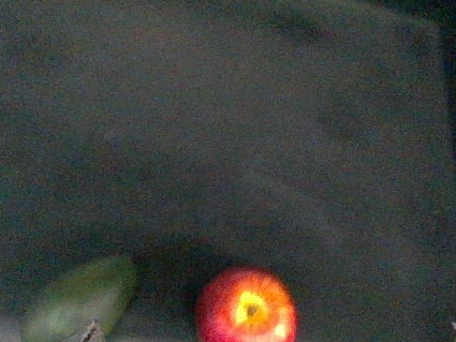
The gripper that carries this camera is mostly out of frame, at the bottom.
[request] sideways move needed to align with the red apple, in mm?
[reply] left by 3 mm
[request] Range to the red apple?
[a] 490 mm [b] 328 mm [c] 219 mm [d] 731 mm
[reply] [b]
